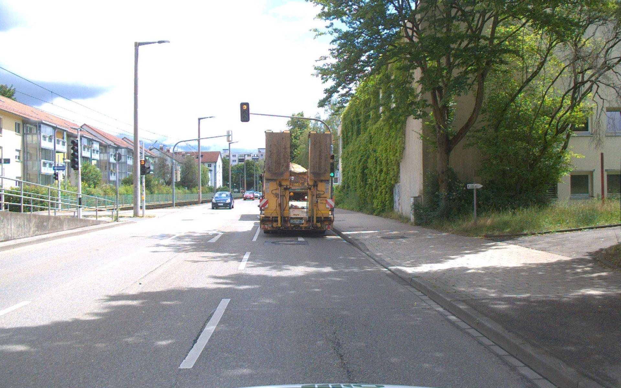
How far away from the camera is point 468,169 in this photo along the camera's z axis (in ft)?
68.5

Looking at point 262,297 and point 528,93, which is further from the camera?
point 528,93

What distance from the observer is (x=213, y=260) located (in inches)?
473

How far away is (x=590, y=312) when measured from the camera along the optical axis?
20.0 ft

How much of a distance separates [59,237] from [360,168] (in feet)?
68.2

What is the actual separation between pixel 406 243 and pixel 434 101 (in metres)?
6.50

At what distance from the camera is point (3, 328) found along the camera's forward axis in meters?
5.82

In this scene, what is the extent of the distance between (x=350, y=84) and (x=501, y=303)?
44.0ft

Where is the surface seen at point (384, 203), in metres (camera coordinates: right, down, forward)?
(3.77, 0.67, 28.57)

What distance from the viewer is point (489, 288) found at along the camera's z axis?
7.87 meters

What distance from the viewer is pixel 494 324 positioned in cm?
564

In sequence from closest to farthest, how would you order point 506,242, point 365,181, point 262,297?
point 262,297
point 506,242
point 365,181

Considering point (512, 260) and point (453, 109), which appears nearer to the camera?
point (512, 260)

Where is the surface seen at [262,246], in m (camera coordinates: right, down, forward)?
(-1.51, 1.53, 14.99)

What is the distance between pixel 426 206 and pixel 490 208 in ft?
8.12

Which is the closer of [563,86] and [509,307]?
[509,307]

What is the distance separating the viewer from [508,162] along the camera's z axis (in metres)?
20.9

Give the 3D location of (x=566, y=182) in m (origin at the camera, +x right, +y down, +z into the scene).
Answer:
(10.14, -0.31, 21.07)

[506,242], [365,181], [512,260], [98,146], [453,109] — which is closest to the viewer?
[512,260]

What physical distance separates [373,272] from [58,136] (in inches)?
2468

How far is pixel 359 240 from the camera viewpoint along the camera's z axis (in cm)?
1583

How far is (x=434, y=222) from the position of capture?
19.1 meters

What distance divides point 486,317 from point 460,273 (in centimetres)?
325
